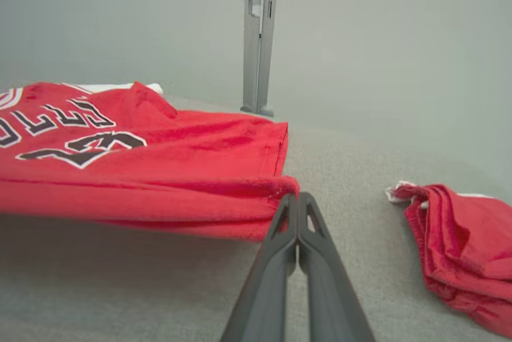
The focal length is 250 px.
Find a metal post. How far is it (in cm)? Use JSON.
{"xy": [257, 53], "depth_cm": 67.6}
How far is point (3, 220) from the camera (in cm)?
20.1
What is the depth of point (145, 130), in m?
0.289
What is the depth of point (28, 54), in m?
0.791
